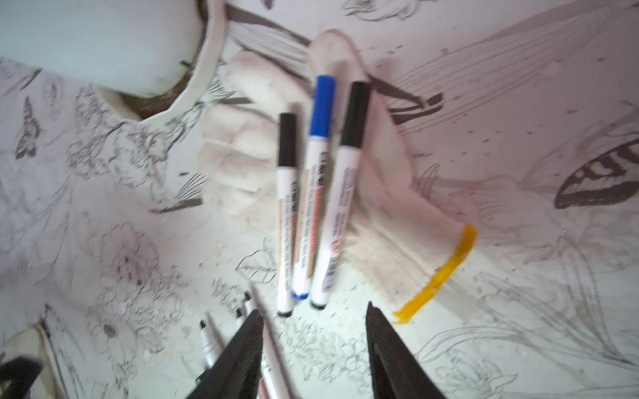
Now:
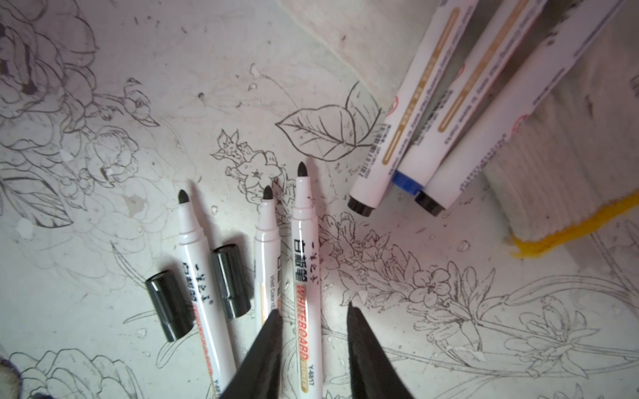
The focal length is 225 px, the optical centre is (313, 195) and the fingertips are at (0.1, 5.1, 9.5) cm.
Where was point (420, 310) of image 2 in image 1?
[357, 376]
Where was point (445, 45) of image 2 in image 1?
[282, 215]
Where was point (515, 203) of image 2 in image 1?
[375, 286]
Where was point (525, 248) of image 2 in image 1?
[399, 317]
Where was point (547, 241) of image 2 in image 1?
[407, 309]
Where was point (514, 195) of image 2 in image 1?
[374, 280]
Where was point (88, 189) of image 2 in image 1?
[167, 327]
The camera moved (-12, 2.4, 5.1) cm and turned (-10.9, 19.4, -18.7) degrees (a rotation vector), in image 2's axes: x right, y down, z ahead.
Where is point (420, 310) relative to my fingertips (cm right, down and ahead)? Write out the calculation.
Same point in image 1: (357, 376)
Lens distortion: small
Without the rotation = (357, 376) rotated by (10.9, -19.4, 18.7) degrees = (232, 311)
Parallax in x = 232 - 420 = -188 px
Pixels from centre = 232 - 313 = -81 px
Depth = (focal length * move right - pixels from centre * move ahead) / parallax = (225 * (-12) - (-81) * 5.1) / (-188) = (-2700 - (-413.1)) / (-188) = -2286.9 / (-188) = 12.2 cm
Right of the camera ≈ 5.8 cm
Down from the camera ≈ 5.8 cm
Offset = (right, down, depth) - fingertips = (5.8, 5.8, 12.2) - (0.1, 5.1, 9.5) = (5.7, 0.7, 2.7) cm
Between the fingers? no
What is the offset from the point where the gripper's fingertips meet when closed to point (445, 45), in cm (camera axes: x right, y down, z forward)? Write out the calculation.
Same point in image 1: (282, 215)
Lens distortion: small
Without the rotation = (282, 215) rotated by (10.9, -19.4, 18.7) degrees = (200, 146)
Parallax in x = 200 - 445 = -245 px
Pixels from centre = 200 - 313 = -113 px
Depth = (focal length * move right - pixels from centre * move ahead) / parallax = (225 * (-12) - (-113) * 5.1) / (-245) = (-2700 - (-576.3)) / (-245) = -2123.7 / (-245) = 8.7 cm
Right of the camera ≈ 5.1 cm
Down from the camera ≈ -5.4 cm
Offset = (right, down, depth) - fingertips = (5.1, -5.4, 8.7) - (0.1, 5.1, 9.5) = (5.0, -10.5, -0.8) cm
Between the fingers? no
